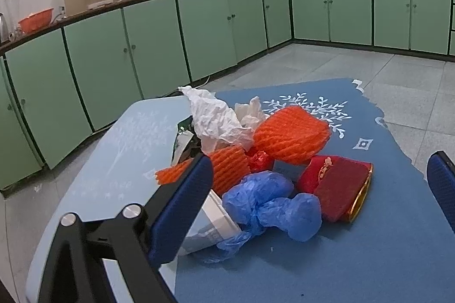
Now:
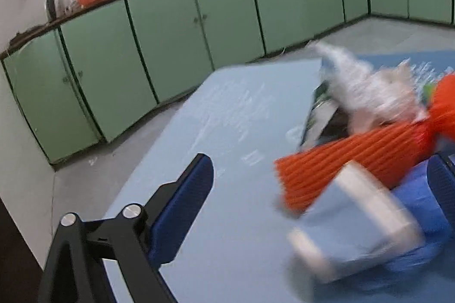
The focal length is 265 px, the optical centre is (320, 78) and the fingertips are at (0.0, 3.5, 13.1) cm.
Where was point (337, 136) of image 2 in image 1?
[194, 156]
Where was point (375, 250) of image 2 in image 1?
[202, 231]
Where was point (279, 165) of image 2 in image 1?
[157, 176]
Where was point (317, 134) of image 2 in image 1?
[180, 154]
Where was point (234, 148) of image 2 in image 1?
[139, 167]
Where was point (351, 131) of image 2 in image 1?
[203, 152]
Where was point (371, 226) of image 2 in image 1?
[200, 216]
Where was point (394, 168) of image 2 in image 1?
[230, 179]
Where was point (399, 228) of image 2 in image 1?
[217, 218]
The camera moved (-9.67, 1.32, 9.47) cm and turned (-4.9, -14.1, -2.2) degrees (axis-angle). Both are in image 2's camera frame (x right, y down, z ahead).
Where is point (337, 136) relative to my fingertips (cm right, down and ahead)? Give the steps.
Same point in image 1: (194, 156)
Lens distortion: too large to triangulate
Estimated depth ~ 22.9 cm
Right of the camera = (x - centre x) * depth / focal length = (337 - 320) * 22.9 / 265 = 1.5 cm
Down from the camera = (y - centre y) * depth / focal length = (136 - 78) * 22.9 / 265 = 5.0 cm
From the fingertips = (right, down, depth) - fingertips = (1.5, 5.0, 22.9) - (0.0, 3.5, 13.1) = (1.5, 1.5, 9.8) cm
Between the fingers? no
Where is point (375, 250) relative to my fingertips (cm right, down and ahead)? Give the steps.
Same point in image 1: (202, 231)
Lens distortion: too large to triangulate
Estimated depth ~ 13.6 cm
Right of the camera ~ 3.4 cm
Down from the camera ~ 10.6 cm
From the fingertips = (right, down, depth) - fingertips = (3.4, 10.6, 13.6) - (0.0, 3.5, 13.1) = (3.4, 7.1, 0.5) cm
Between the fingers? no
